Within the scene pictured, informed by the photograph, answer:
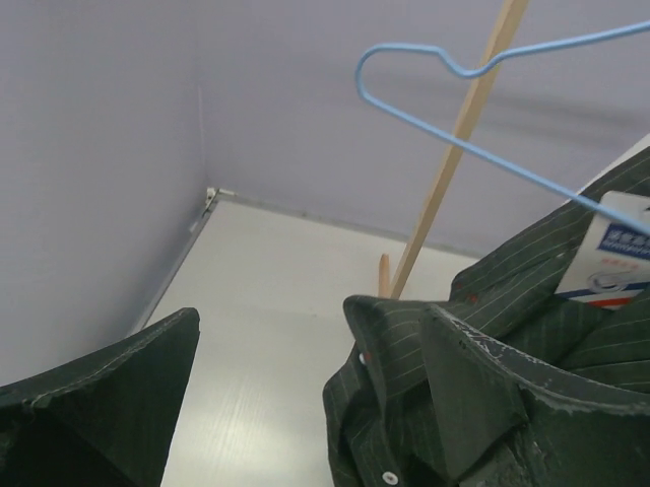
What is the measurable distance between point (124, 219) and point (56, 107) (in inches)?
7.38

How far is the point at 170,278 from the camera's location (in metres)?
0.639

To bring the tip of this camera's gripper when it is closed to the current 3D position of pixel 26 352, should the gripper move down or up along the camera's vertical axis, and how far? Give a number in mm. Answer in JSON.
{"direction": "down", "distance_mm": 84}

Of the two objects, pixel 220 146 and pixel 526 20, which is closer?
pixel 526 20

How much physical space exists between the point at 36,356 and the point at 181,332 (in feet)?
1.321

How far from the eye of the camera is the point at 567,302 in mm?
247

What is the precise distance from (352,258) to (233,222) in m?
0.234

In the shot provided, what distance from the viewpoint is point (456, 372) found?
0.107 metres

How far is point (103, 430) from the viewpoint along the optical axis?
0.272 ft

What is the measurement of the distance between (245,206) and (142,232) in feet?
0.764

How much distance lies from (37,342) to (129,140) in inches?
10.15

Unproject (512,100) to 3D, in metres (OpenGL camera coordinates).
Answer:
(0.283, 0.226, -0.607)

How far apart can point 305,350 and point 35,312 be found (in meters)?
0.331

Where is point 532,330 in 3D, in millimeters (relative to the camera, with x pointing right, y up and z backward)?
(131, -54, -253)

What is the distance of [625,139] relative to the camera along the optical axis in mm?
616

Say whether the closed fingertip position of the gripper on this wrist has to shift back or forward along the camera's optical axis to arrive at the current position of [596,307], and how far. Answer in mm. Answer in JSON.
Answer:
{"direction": "forward", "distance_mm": 93}

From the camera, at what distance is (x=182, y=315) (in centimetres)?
13.1

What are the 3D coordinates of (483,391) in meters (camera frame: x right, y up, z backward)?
(0.035, -0.033, -0.089)

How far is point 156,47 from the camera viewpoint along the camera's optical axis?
0.512 meters

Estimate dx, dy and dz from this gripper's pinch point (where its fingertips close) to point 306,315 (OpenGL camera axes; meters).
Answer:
(-0.029, -0.082, -0.474)

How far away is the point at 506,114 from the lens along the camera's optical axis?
62.1 centimetres

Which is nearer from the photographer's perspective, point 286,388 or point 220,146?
point 286,388

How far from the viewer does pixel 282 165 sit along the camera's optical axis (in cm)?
75.2

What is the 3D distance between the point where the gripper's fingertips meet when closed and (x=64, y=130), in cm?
37.4

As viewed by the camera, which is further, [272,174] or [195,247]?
[272,174]

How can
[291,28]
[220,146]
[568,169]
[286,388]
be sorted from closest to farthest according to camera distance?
[286,388], [291,28], [568,169], [220,146]

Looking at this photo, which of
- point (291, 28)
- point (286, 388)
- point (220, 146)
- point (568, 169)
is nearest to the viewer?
point (286, 388)
